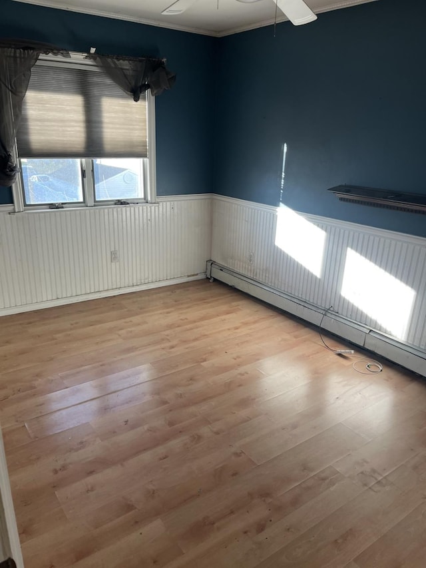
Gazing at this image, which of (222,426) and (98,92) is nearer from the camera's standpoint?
(222,426)

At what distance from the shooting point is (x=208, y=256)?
5.03 metres

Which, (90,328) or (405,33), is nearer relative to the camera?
(405,33)

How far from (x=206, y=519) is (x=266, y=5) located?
141 inches

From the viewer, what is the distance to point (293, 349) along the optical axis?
3393 millimetres

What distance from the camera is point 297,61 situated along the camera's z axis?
3.56m

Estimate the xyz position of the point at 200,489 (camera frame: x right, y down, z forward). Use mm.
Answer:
(-60, 1004, 2041)

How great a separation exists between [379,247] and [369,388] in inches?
41.4

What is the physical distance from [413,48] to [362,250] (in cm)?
140

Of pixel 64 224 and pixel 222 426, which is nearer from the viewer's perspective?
pixel 222 426

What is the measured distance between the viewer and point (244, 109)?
13.8 feet

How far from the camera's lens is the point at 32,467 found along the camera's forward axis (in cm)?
214

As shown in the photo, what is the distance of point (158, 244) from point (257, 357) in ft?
6.22

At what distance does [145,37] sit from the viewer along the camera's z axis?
388cm

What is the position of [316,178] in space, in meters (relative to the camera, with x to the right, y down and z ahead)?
(0.89, -0.90, 3.59)

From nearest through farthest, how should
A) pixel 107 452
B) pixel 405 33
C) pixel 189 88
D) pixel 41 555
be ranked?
pixel 41 555 → pixel 107 452 → pixel 405 33 → pixel 189 88

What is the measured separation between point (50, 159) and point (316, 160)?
234 cm

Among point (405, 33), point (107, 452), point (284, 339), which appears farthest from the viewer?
point (284, 339)

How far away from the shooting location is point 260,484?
2.08 m

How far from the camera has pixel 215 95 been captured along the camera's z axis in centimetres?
452

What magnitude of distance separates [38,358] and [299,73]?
315 centimetres

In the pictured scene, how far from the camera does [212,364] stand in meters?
3.14

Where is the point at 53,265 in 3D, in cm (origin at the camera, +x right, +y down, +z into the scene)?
(-151, -18, 395)
